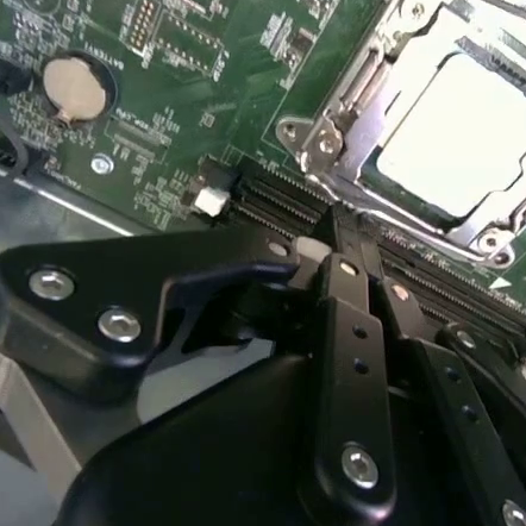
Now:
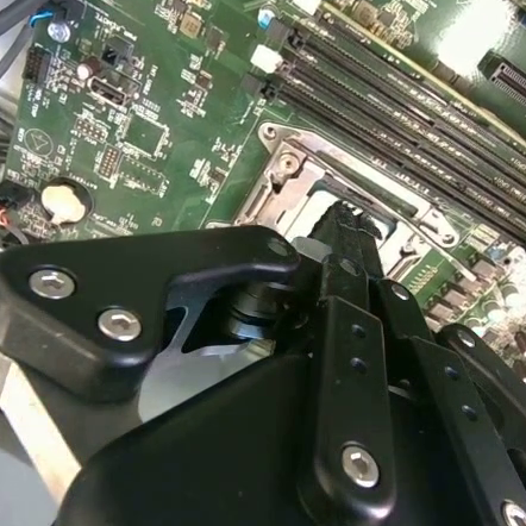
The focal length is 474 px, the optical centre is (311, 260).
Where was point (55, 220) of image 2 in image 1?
[63, 116]
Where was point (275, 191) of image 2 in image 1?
[389, 60]
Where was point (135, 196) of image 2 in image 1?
[177, 80]
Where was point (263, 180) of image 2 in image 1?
[373, 41]
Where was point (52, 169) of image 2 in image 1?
[60, 37]
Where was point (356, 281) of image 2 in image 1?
on the gripper
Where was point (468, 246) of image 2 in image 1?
out of view
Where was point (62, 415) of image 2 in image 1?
on the gripper
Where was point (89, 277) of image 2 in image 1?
on the gripper
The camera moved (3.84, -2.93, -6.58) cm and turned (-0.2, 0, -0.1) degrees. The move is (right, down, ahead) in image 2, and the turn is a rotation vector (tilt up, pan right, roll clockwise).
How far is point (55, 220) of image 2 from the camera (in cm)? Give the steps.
Match in image 1: (63, 116)
Lens distortion: small
Without the rotation = (63, 116) rotated by (0.2, 0, 0.1) degrees = (63, 114)
Disparity in y = 114 - 220 = -106 px
Pixels from centre = 114 - 260 = -146 px
Depth = (focal length * move down - pixels from centre * move ahead) / disparity = (474 * (-2.93) - (-146) * (-6.58)) / (-106) = (-1388.82 - 960.68) / (-106) = -2349.5 / (-106) = 22.2 cm
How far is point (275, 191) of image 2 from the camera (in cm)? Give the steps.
Match in image 1: (389, 60)
Lens distortion: small
Without the rotation = (389, 60) rotated by (0.2, 0, 0.1) degrees = (389, 58)
Disparity in y = 58 - 191 = -133 px
Pixels from centre = 58 - 260 = -202 px
Depth = (focal length * move down - pixels from centre * move ahead) / disparity = (474 * (-2.93) - (-202) * (-6.58)) / (-133) = (-1388.82 - 1329.16) / (-133) = -2717.98 / (-133) = 20.4 cm
